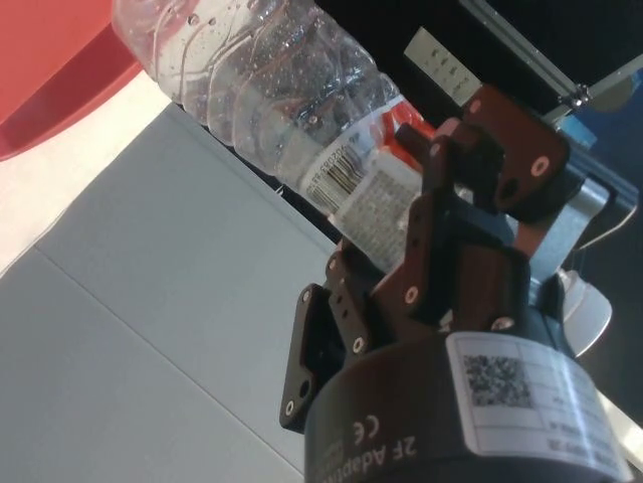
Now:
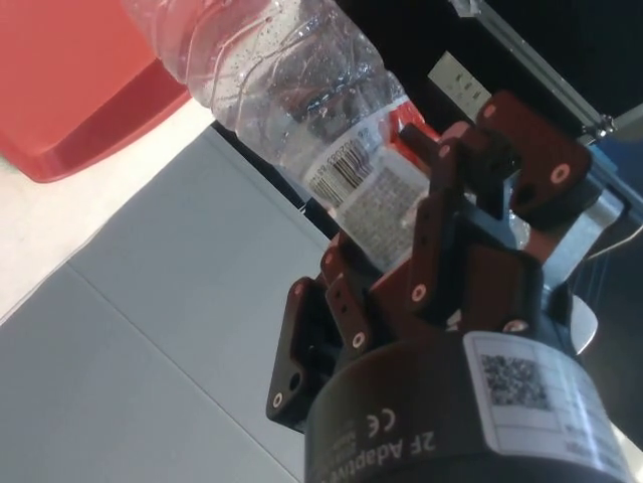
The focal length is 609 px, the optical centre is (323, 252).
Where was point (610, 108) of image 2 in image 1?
[583, 75]
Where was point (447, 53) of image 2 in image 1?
[422, 29]
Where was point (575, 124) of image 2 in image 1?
[551, 95]
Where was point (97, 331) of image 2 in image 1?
[77, 320]
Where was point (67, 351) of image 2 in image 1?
[48, 341]
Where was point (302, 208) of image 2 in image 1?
[279, 190]
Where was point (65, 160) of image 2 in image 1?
[12, 139]
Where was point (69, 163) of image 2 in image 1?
[17, 142]
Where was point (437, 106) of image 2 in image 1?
[414, 82]
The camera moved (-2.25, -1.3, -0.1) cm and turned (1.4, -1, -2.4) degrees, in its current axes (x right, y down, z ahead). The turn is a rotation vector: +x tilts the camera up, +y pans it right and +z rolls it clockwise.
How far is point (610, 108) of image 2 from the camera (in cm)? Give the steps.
In image 1: (583, 75)
Lens distortion: small
With the camera's turn undone = (583, 75) rotated by (-1.4, 1, 2.4) degrees = (601, 101)
Shift in x = 601 - 610 = -9 px, too small to triangulate
Estimated depth ~ 175.4 cm
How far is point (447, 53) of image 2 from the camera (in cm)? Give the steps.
In image 1: (422, 29)
Lens distortion: small
With the camera's turn undone = (422, 29) rotated by (-1.4, 1, 2.4) degrees = (441, 50)
Shift in x = 441 - 447 = -6 px, too small to triangulate
Estimated depth ~ 211.2 cm
